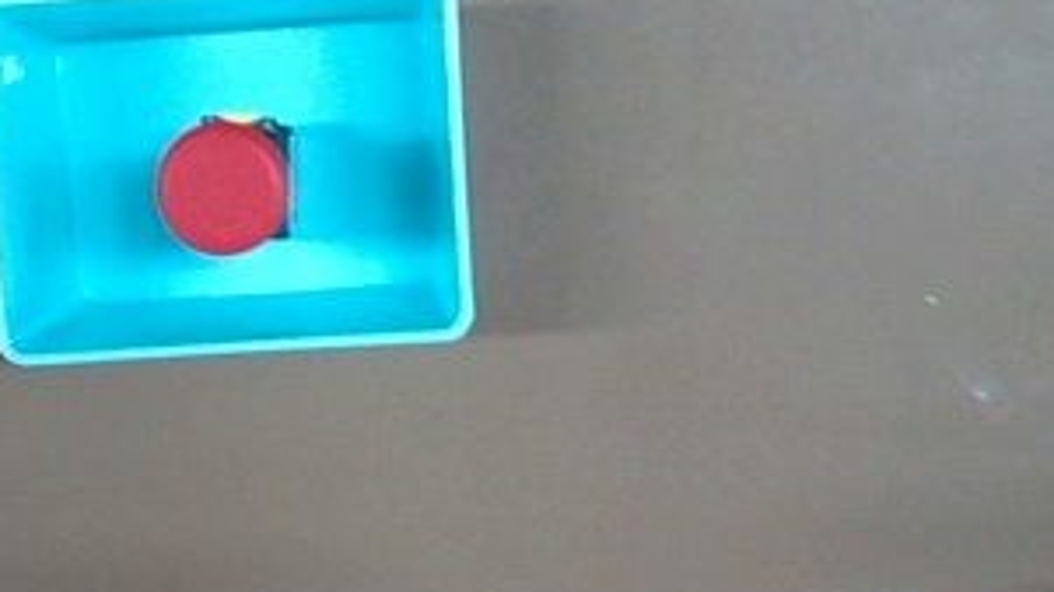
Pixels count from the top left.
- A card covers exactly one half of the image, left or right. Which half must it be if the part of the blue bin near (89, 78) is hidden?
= left
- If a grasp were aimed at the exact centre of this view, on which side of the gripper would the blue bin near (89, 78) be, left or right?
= left
